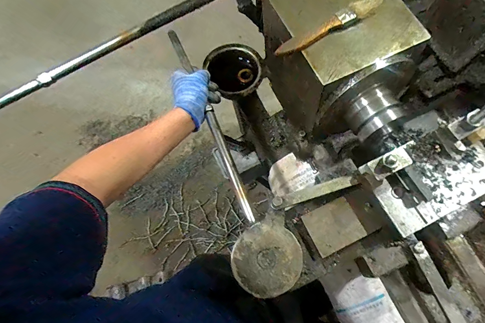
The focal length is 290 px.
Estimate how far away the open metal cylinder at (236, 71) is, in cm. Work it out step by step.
Opposite edges: (203, 68), (263, 68)
Physical size: about 13.5 cm
Apparent size = 263 - 203 = 60 px
Depth = focal length * physical size / apparent size = 290 * 13.5 / 60 = 65.2 cm
